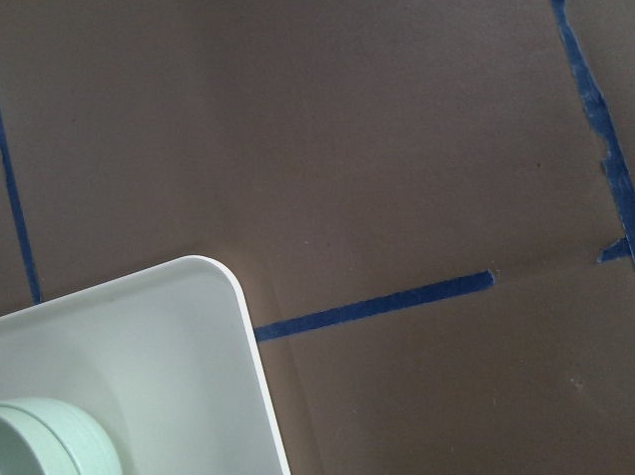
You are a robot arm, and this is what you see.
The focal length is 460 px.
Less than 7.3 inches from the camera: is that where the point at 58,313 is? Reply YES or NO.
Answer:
NO.
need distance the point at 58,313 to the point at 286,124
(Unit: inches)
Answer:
8.9
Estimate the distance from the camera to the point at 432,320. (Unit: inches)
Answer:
10.5
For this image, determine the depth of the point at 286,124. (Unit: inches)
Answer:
11.6
